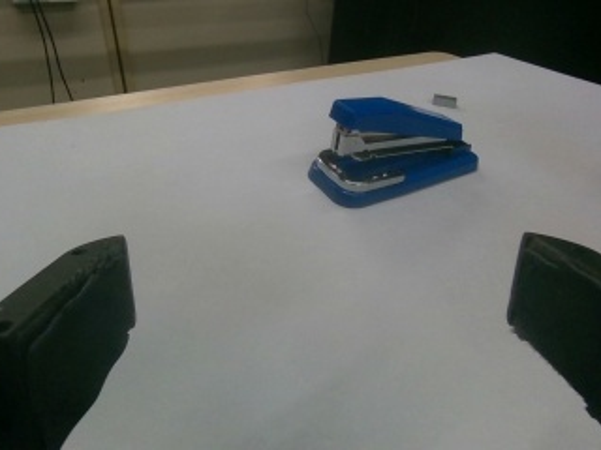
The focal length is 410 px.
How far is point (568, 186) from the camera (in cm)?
31.3
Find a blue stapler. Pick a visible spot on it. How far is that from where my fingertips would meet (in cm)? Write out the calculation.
Where the fingertips would meet: pixel (314, 252), depth ≈ 11.4 cm
Blue stapler: pixel (397, 152), depth ≈ 28.7 cm
Forward = object depth - fingertip depth = 28.7 - 11.4 = 17.3 cm
Right of the fingertips ≈ 7.3 cm
Down from the fingertips ≈ -5.9 cm
Total distance = √(forward² + right² + down²) = √(17.3² + 7.3² + (-5.9)²) = 19.7 cm
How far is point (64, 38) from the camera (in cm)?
124.2
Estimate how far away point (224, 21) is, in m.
1.504
